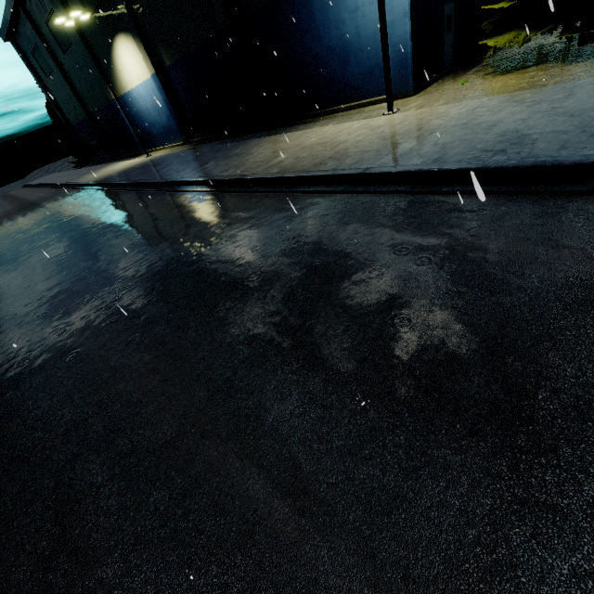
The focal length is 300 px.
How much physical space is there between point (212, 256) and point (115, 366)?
8.90 ft

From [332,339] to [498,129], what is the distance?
20.3 ft

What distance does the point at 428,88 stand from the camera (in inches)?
523

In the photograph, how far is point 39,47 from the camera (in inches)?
1342

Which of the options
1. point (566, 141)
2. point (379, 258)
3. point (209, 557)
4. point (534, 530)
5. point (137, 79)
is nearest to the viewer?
point (534, 530)

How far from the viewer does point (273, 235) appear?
5.93 m

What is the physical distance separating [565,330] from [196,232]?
7084mm

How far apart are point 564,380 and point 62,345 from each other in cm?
646

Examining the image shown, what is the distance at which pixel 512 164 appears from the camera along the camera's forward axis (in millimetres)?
4680

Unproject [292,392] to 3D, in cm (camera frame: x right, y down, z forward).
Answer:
(-4, 93, 289)

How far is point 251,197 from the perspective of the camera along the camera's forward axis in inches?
331

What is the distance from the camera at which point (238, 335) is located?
3.80 m

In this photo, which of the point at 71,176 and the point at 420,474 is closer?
the point at 420,474

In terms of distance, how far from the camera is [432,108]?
939 cm

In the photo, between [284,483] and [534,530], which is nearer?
[534,530]

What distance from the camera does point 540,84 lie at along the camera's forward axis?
843 cm

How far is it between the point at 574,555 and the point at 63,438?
173 inches

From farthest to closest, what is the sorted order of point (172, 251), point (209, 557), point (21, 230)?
point (21, 230) → point (172, 251) → point (209, 557)

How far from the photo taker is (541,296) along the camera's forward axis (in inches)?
115

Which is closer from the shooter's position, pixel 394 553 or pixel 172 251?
pixel 394 553

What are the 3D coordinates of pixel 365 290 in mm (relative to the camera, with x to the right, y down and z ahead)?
(869, -89, 3785)

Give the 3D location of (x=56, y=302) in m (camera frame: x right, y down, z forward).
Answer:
(-5.24, 0.11, 6.46)

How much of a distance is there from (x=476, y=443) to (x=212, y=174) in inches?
455
